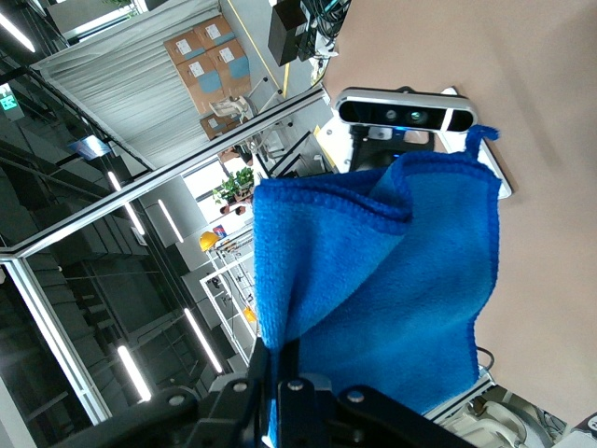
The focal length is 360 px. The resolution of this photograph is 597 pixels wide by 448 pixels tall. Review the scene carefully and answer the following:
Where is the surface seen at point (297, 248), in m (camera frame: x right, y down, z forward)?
(-0.002, 0.009, 0.146)

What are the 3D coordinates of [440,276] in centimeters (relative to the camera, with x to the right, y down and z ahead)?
(6.4, 2.3, 16.4)

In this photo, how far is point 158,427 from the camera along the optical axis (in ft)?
0.324

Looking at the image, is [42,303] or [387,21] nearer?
[387,21]

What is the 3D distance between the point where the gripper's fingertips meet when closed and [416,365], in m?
0.065

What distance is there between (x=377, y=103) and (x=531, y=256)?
0.637 m

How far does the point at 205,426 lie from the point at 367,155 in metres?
0.236

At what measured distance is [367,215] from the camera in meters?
0.141

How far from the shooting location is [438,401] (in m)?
0.174

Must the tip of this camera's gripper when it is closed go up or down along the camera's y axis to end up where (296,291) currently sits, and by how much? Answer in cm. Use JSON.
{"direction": "up", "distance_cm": 3.2}

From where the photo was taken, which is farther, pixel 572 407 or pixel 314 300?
pixel 572 407

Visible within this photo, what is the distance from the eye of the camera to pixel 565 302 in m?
0.705

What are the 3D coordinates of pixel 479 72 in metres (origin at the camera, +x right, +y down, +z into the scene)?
(0.307, -0.263, 0.614)

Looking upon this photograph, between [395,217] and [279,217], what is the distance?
1.80 inches

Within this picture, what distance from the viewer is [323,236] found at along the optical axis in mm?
146

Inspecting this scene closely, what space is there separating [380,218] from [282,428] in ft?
0.269

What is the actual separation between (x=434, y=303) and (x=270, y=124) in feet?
3.934

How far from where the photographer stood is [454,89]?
0.690 metres

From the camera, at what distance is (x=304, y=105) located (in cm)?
128.7

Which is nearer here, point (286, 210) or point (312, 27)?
point (286, 210)

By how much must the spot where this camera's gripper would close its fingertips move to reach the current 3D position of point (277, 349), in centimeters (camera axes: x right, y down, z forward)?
(0.1, -1.0, -1.8)

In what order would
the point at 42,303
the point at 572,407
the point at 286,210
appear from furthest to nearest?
1. the point at 42,303
2. the point at 572,407
3. the point at 286,210

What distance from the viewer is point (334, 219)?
0.143 m

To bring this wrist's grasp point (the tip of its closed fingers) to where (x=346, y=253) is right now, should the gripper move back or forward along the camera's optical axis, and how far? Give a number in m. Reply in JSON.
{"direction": "back", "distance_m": 0.018}

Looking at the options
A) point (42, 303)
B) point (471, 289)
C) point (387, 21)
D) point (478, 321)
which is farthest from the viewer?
point (42, 303)

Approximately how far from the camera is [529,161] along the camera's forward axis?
0.615 m
